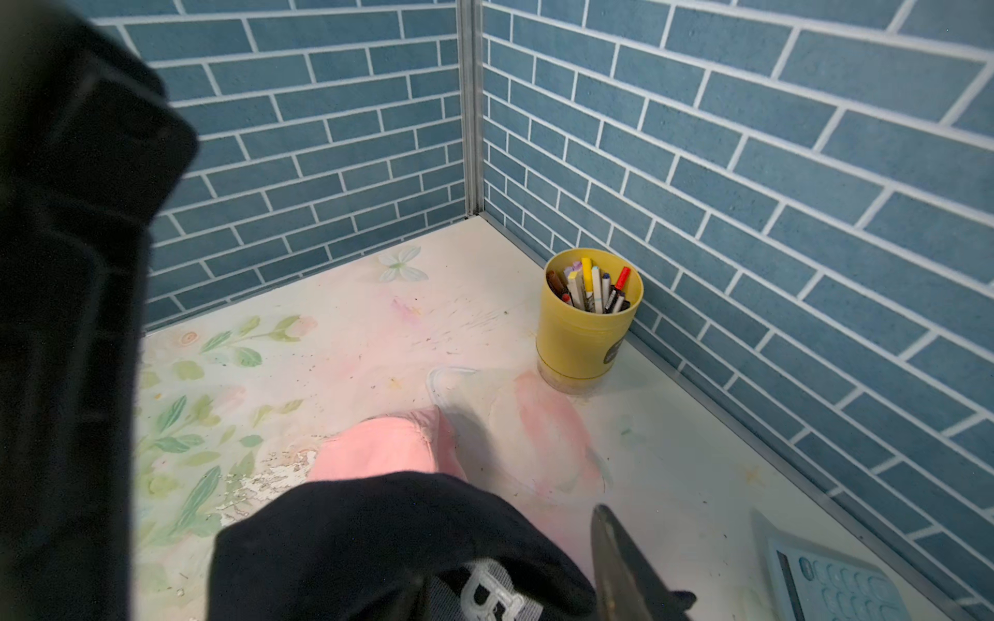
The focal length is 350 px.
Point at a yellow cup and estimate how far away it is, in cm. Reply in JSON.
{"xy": [578, 341], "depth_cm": 40.8}
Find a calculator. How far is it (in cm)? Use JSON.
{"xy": [823, 589], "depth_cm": 33.7}
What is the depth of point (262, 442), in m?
0.432
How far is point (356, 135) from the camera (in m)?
0.620
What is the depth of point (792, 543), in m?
0.382
